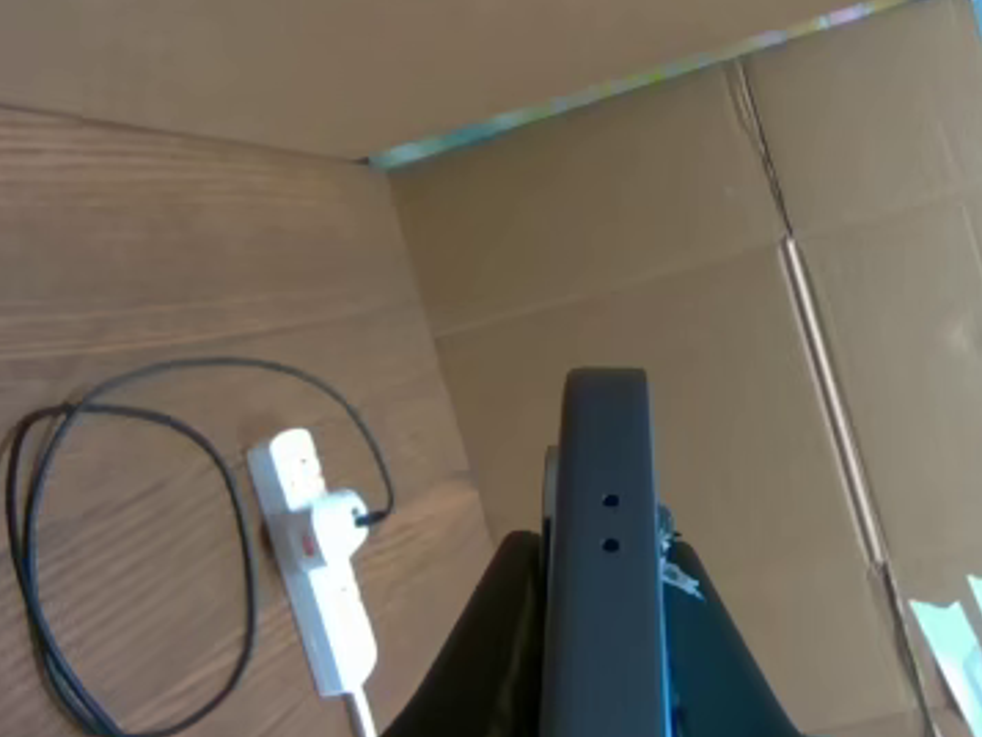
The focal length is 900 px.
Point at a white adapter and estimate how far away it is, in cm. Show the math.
Position in the image: (314, 512)
Endpoints: (290, 429), (365, 682)
Span in pixels = √((365 - 290)² + (682 - 429)²) = 264 px
True span ≈ 21.0 cm
Depth = focal length · true span / span in pixels = 900 · 21.0 / 264 = 71.6 cm
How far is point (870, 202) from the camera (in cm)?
97.9
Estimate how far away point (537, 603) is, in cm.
7.7
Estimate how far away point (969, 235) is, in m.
0.962
